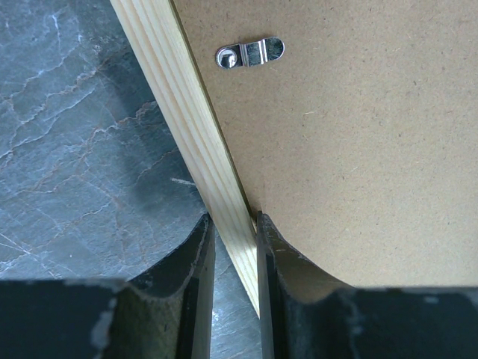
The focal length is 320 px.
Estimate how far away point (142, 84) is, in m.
0.120
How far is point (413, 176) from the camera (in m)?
0.167
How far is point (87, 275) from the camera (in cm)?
16.1
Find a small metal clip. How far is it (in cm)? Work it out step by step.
Position in the image: (252, 54)
Endpoints: (216, 60), (284, 47)
Apparent size = √((284 - 216)² + (60 - 47)²) = 69 px
Real size ≈ 2.6 cm
Depth = focal length × real size / apparent size = 320 × 2.6 / 69 = 12.1 cm
